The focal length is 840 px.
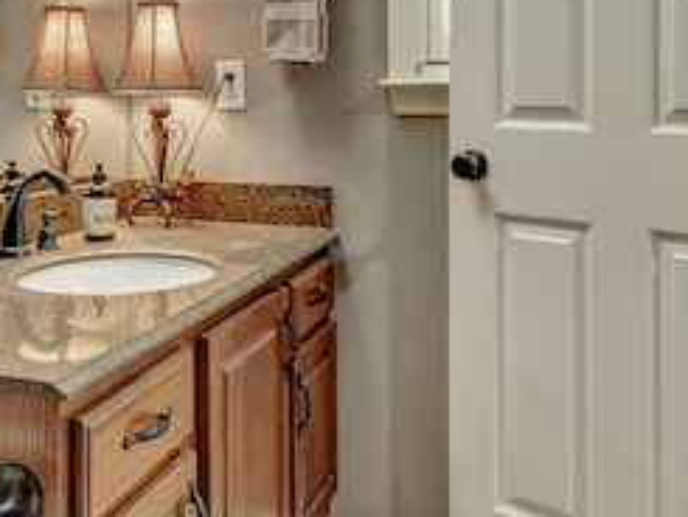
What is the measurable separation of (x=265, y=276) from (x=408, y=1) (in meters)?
0.84

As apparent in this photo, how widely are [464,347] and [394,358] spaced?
23cm

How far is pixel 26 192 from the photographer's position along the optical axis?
1681 millimetres

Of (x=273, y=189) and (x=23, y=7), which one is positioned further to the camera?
(x=273, y=189)

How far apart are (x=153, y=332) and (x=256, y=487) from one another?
23.5 inches

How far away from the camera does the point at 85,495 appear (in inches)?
41.3

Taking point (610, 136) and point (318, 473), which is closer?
point (610, 136)

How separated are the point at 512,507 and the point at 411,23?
111 centimetres

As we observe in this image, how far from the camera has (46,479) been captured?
3.27ft

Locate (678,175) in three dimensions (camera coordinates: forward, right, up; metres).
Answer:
(1.73, 0.61, 0.17)

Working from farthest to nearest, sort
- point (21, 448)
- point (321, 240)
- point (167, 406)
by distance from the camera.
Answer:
point (321, 240), point (167, 406), point (21, 448)

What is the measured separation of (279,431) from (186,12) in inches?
43.4

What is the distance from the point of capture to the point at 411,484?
7.36 ft

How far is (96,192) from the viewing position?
190 cm

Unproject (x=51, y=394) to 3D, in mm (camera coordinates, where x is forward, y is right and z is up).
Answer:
(964, -340, -158)

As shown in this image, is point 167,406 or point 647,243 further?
point 647,243

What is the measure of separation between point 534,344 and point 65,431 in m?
1.17

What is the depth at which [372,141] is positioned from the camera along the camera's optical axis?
6.91 feet

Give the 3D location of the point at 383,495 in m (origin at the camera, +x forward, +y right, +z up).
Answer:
(2.27, 0.07, -0.57)

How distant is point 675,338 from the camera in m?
1.80

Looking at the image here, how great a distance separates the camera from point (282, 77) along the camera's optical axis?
2.13 metres

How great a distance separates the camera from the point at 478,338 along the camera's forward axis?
2.00 meters

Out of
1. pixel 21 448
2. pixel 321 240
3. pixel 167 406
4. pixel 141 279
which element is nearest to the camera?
pixel 21 448
